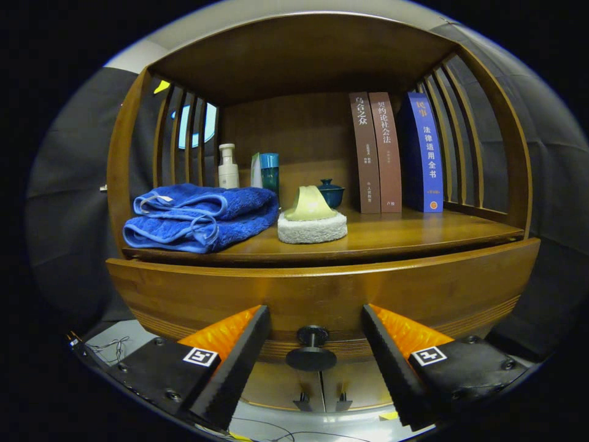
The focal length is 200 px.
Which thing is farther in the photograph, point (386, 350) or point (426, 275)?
point (426, 275)

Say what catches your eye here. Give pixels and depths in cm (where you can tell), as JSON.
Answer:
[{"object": "pump bottle", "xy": [227, 167], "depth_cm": 38.6}, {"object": "teal container", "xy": [270, 172], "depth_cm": 37.6}, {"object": "folded blue towel", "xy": [200, 216]}, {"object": "small blue lidded cup", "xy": [331, 191], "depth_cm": 36.3}, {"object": "countertop", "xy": [411, 236], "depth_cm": 16.6}]

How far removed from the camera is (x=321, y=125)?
44.5 cm

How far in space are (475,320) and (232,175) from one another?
18.39 inches

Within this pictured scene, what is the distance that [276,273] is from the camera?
0.440ft

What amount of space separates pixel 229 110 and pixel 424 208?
561 millimetres

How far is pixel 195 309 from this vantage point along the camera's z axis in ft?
0.474

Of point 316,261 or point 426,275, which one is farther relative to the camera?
point 316,261

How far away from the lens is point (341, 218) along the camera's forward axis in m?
0.190

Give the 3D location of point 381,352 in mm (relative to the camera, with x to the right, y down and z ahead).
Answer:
(44, 80, 77)

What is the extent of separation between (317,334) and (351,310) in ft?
0.110

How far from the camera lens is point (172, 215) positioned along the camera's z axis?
0.187 metres

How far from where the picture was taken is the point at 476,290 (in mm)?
108

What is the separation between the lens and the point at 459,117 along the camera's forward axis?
0.727ft

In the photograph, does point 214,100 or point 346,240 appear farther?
point 214,100

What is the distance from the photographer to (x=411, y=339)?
7.3 cm

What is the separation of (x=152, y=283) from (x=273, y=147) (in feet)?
1.435

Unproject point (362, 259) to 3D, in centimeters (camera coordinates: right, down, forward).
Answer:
(5.2, 3.4, 14.7)
